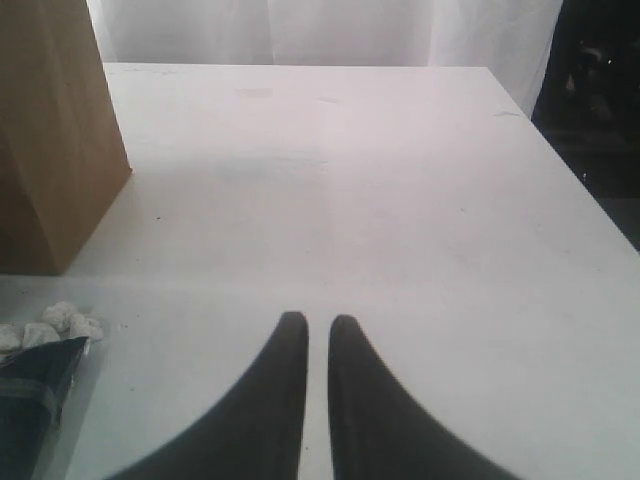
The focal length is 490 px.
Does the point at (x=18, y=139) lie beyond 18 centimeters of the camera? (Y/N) Y
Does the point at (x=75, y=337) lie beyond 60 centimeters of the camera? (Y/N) N
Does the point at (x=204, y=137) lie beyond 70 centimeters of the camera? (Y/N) N
